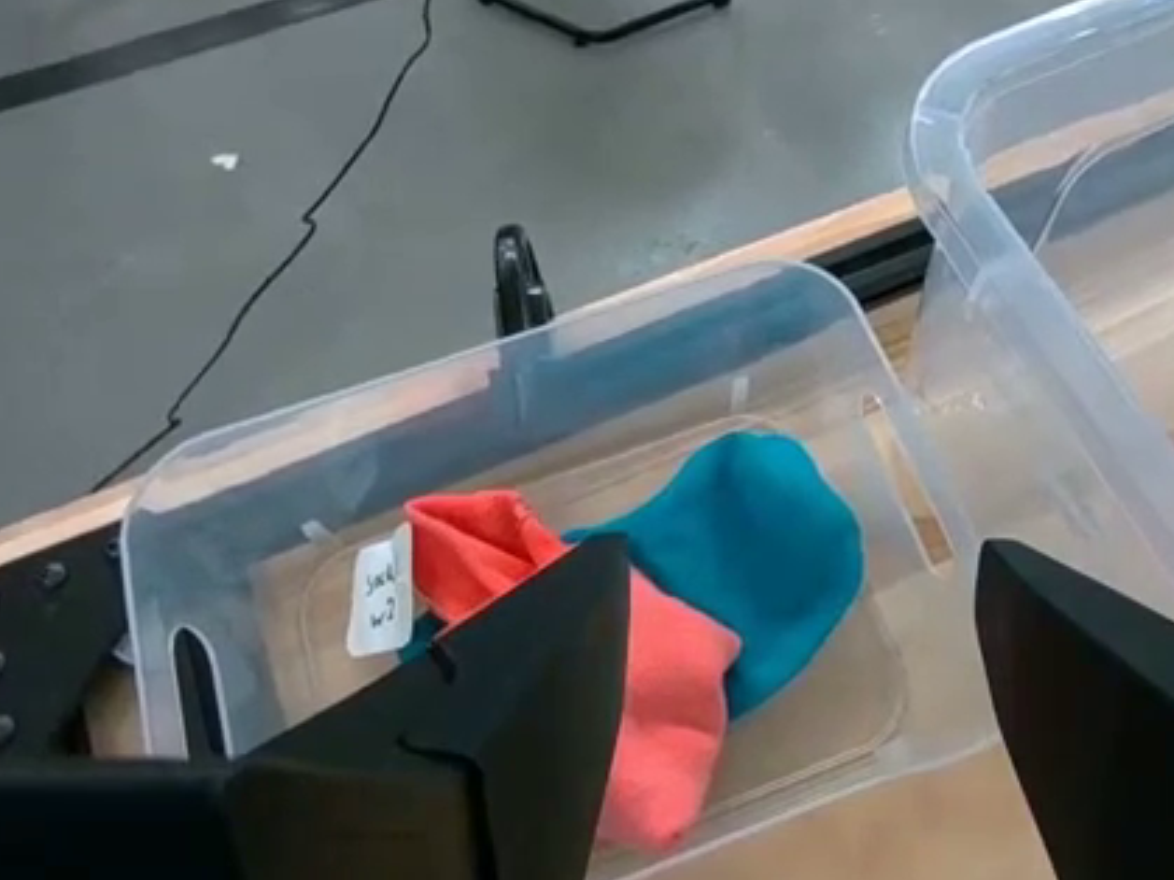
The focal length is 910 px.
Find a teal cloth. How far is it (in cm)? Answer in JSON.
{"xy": [746, 536], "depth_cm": 29.3}
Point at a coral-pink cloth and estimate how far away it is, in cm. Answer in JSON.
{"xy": [483, 542], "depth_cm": 27.9}
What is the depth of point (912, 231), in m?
0.35
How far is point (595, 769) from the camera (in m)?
0.09
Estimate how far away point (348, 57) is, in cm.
147.8
